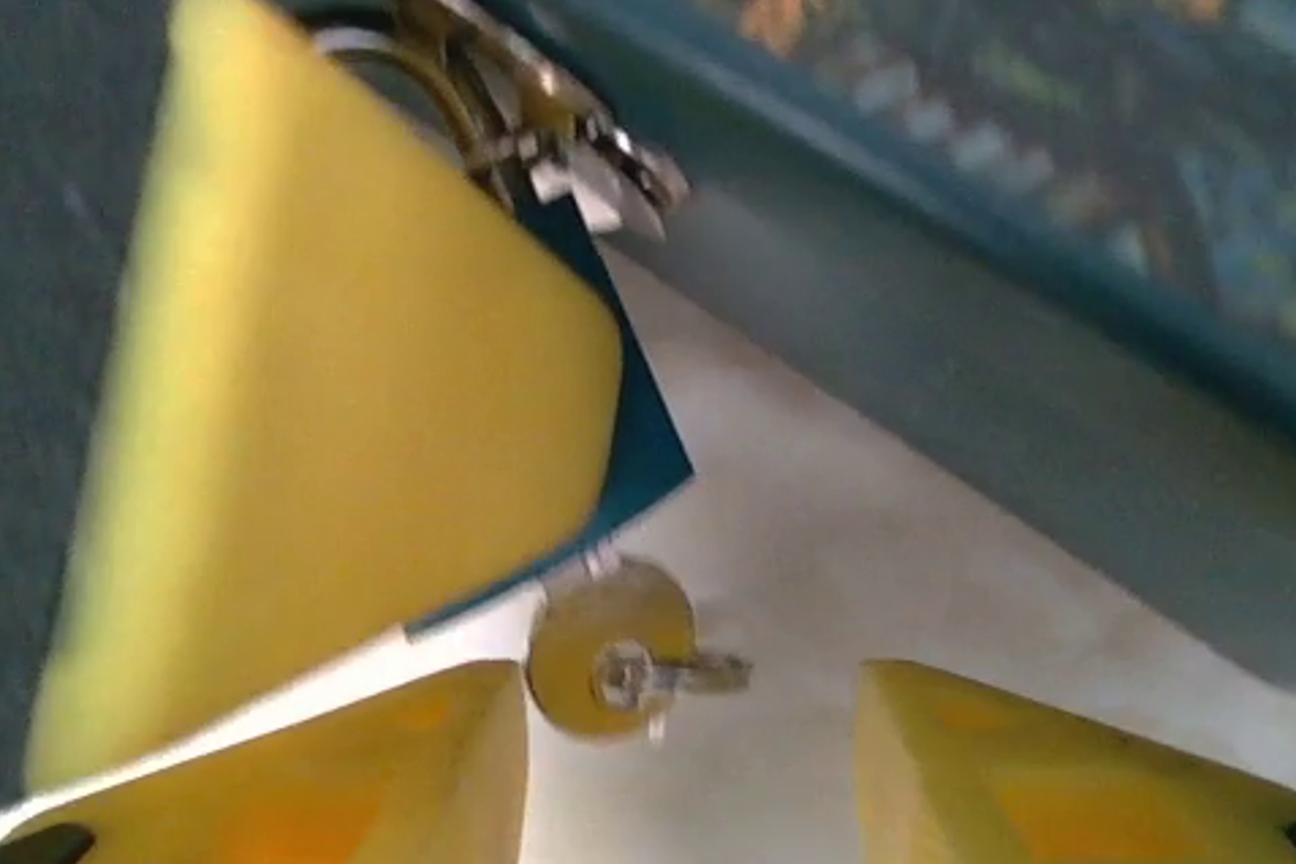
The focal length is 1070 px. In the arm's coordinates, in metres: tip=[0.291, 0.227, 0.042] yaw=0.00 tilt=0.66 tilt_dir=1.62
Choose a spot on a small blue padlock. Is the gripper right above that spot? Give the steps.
Small blue padlock: at (642, 436)
Going straight down, the gripper lands at: (701, 667)
Gap right in the picture ≈ -0.003 m
Gap up in the picture ≈ 0.022 m
Picture right, in the arm's axes = (cos(yaw), sin(yaw)) = (cos(0.00), sin(0.00)) = (1.000, 0.000)
Picture up, in the arm's axes = (-sin(yaw), cos(yaw)) = (0.000, 1.000)
Move = gap right · picture right + gap up · picture up = -0.003 · (1.000, 0.000) + 0.022 · (0.000, 1.000) = (-0.003, 0.022) m
New position = tip + move = (0.291, 0.227) + (-0.003, 0.022) = (0.288, 0.249) m
Distance to move = √((-0.003)² + 0.022²) = 0.022 m
Lined up (within 0.02 m)? 0.022 ≥ 0.02, so no
